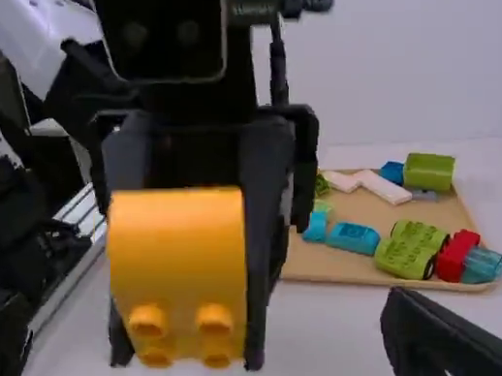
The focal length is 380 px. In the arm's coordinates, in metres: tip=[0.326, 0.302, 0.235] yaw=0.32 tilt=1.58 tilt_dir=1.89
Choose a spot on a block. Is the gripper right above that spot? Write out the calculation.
Block: pixel (177, 268)
Going straight down, the gripper lands at: (207, 310)
Error right in the image ~ -0.004 m
Error up in the image ~ -0.004 m
Image right, in the arm's axes = (cos(yaw), sin(yaw)) = (cos(0.32), sin(0.32)) = (0.949, 0.315)
Image up, in the arm's axes = (-sin(yaw), cos(yaw)) = (-0.315, 0.949)
Move = error right * image right + error up * image up = -0.004 * (0.949, 0.315) + (-0.004) * (-0.315, 0.949) = (-0.003, -0.005) m
Target = tip + move = (0.326, 0.302) + (-0.003, -0.005) = (0.323, 0.297) m
Length of the move = sqrt((-0.003)**2 + (-0.005)**2) = 0.006 m
Lined up (within 0.02 m)? 0.006 < 0.02, so yes
